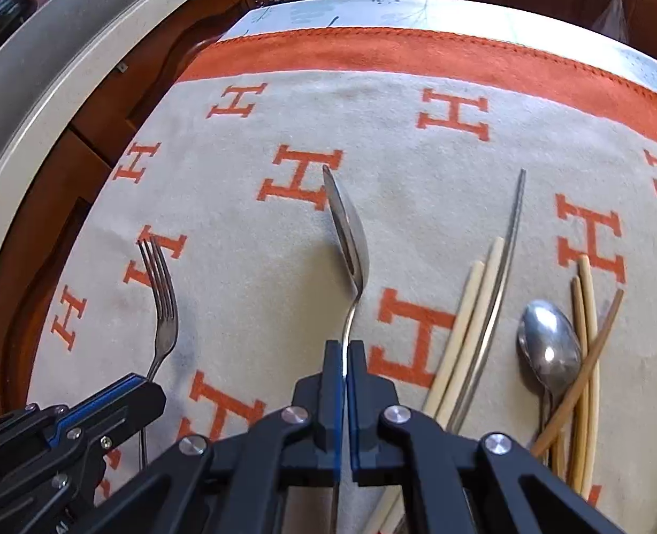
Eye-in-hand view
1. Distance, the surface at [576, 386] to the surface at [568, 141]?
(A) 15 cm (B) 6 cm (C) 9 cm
A
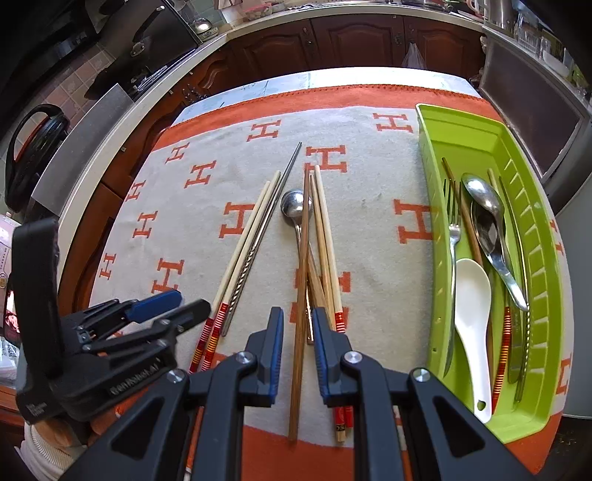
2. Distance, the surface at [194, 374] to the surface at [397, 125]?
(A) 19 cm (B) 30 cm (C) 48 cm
B
